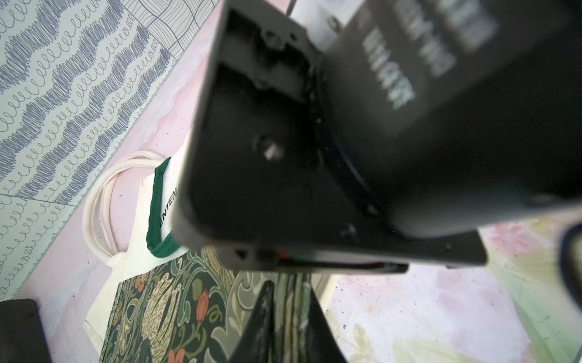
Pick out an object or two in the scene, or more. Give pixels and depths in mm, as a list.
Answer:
- floral cloth [164,314]: 224 mm

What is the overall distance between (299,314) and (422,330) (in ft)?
0.664

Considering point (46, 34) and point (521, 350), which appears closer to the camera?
point (521, 350)

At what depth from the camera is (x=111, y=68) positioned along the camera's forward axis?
0.428 m

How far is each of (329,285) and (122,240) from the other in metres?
0.378

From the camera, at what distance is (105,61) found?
0.417 m

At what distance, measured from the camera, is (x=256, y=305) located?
78mm

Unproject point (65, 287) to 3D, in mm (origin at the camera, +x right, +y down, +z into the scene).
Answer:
(-426, 201, 393)

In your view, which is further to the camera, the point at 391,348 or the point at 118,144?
the point at 118,144

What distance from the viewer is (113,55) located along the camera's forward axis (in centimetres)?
42.1

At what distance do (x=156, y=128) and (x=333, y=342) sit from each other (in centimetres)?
49.8

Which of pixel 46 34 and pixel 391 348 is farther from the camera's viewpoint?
pixel 46 34

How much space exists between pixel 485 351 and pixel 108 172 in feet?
2.048

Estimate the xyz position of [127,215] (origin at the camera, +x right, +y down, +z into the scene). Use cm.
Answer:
(-30.5, 7.1, 39.1)

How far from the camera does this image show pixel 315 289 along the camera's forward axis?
0.231 meters

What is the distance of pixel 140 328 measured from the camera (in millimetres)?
242

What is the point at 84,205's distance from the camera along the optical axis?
0.453m

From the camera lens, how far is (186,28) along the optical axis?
0.503 meters
